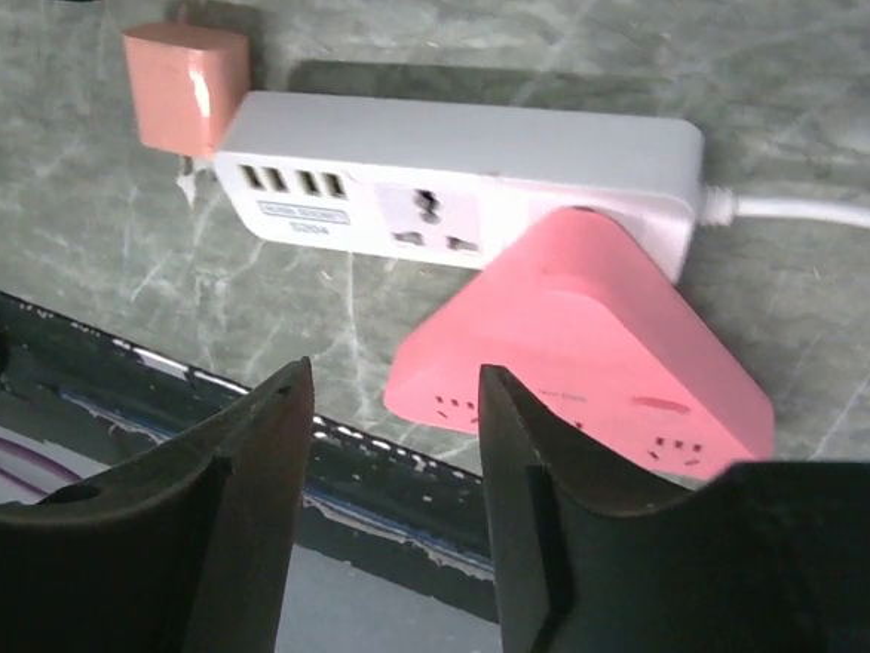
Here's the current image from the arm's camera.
<question>To reach the pink triangular socket near (582, 334), does the salmon adapter near (181, 86) need to go left or right, judging by the image?
Options: right | left</question>
<answer>right</answer>
<question>From the camera's view, to reach the salmon adapter near (181, 86), which way must the white power strip near (449, 178) travel horizontally?
Options: right | left</question>
<answer>left</answer>
<question>In the photo, compared with the white power strip near (449, 178), is the pink triangular socket near (582, 334) down or up?
Options: up | down</question>
<answer>down</answer>
<question>If the robot picked up the salmon adapter near (181, 86) and carried it over to the pink triangular socket near (582, 334), would it move up or down in the image?
Options: up | down</question>
<answer>down</answer>
